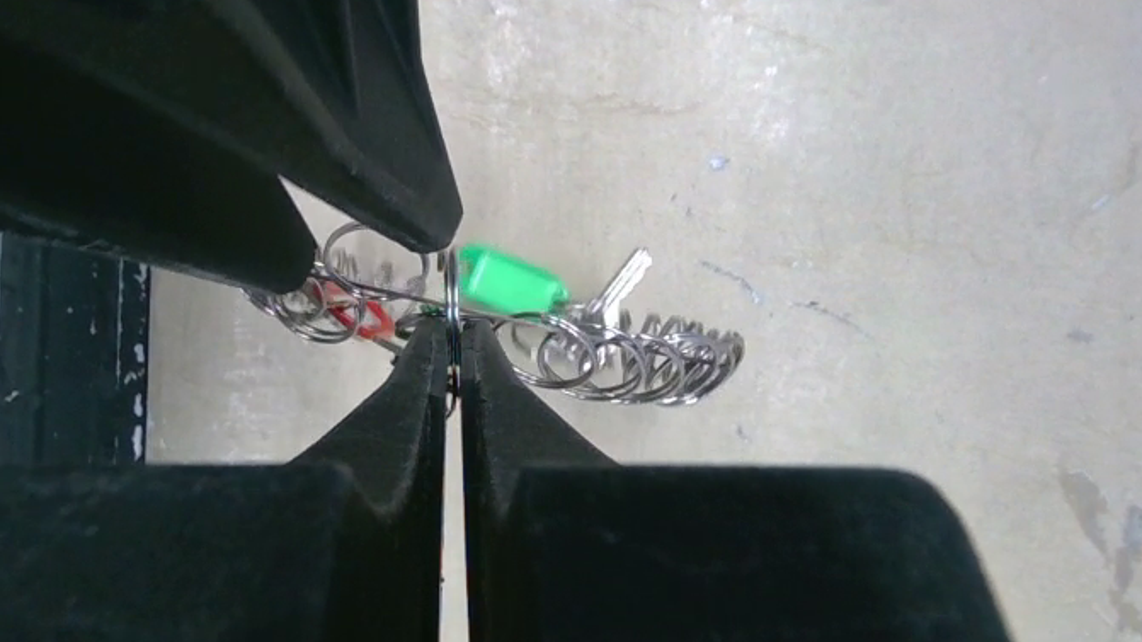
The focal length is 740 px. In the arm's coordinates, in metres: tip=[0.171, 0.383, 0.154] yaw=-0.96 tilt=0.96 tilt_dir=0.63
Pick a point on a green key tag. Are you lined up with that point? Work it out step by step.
Green key tag: at (506, 285)
Going straight down, the gripper lands at: (471, 322)
Gap right in the image ~ 0.013 m
Gap up in the image ~ 0.014 m
Image right, in the arm's axes = (cos(yaw), sin(yaw)) = (cos(-0.96), sin(-0.96)) = (0.574, -0.819)
Image up, in the arm's axes = (-sin(yaw), cos(yaw)) = (0.819, 0.574)
Move = gap right * image right + gap up * image up = 0.013 * (0.574, -0.819) + 0.014 * (0.819, 0.574) = (0.019, -0.003) m
Target = tip + move = (0.171, 0.383) + (0.019, -0.003) = (0.190, 0.380) m
Distance to move = sqrt(0.019**2 + (-0.003)**2) = 0.019 m
Lined up (within 0.02 m)? 0.019 < 0.02, so yes
